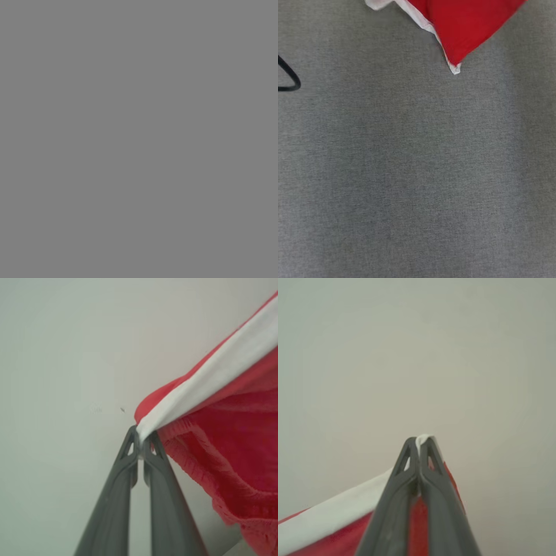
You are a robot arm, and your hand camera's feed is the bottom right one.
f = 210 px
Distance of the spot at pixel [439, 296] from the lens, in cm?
Approx. 32.7 cm.
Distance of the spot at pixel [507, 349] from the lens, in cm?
Approx. 31.0 cm.
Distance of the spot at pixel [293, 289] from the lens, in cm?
Approx. 37.1 cm.
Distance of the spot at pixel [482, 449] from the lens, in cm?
Approx. 35.4 cm.
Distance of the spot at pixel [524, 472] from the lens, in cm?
Approx. 31.9 cm.
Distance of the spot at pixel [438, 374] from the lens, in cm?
Approx. 36.4 cm.
